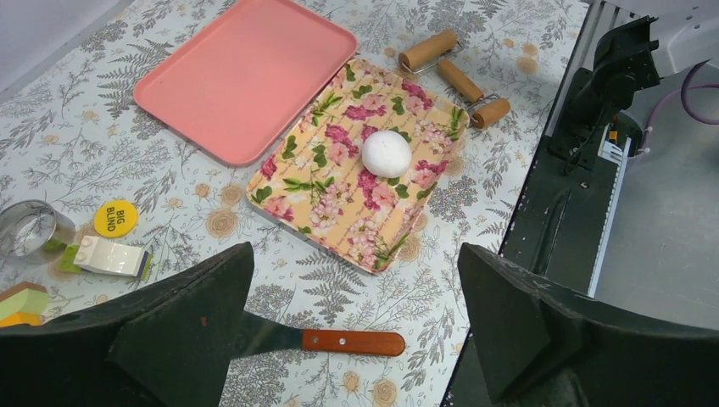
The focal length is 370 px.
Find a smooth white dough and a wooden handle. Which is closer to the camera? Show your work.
Smooth white dough: pixel (385, 147), depth ≈ 48.4 cm
Wooden handle: pixel (382, 343), depth ≈ 40.7 cm
Comparison: 40.7 < 48.4
Answer: wooden handle
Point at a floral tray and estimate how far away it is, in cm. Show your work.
Position in the image: (355, 209)
Edges: (299, 122), (428, 198)
Apparent size = √((428 − 299)² + (198 − 122)²) = 150 px
Physical size ≈ 21.5 cm
Distance = focal length × physical size / apparent size = 370 × 21.5 / 150 = 53.0 cm
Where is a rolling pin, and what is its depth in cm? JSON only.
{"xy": [437, 44], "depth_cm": 59.2}
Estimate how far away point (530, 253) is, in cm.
48.6
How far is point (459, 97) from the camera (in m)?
0.586
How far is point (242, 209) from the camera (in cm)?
47.7
